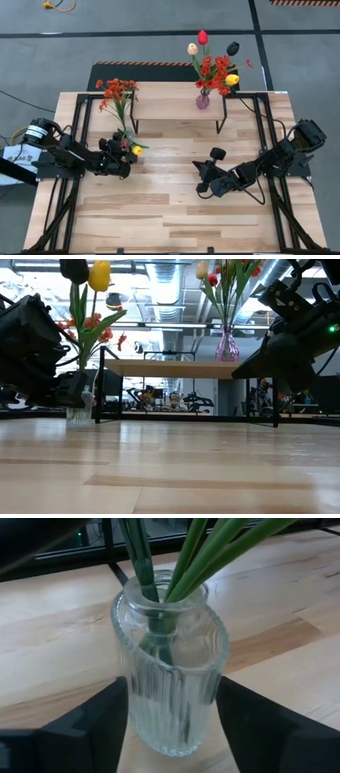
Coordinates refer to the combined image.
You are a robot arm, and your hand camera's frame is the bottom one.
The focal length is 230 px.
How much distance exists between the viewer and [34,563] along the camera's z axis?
269mm

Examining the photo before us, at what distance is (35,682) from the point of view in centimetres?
15.6

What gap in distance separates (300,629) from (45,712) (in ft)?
0.725

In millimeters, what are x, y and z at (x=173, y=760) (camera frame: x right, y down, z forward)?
(2, 62, 124)

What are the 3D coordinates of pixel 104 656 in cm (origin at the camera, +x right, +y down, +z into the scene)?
(-5.2, 0.9, 17.8)

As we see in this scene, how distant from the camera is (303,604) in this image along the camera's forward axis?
0.820ft

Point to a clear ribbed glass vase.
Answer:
(169, 688)

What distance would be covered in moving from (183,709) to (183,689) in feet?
0.042

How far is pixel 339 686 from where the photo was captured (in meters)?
0.170

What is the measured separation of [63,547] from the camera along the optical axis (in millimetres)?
289

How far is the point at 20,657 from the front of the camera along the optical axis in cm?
17.3

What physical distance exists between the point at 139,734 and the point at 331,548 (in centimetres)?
42.5

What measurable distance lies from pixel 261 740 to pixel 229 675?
10.3 cm

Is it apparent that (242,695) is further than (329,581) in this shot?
No

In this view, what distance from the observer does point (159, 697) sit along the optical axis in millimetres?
106

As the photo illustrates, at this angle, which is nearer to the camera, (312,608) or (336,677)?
(336,677)

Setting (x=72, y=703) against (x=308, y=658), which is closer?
(x=72, y=703)

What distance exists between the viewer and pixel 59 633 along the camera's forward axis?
19.6 centimetres
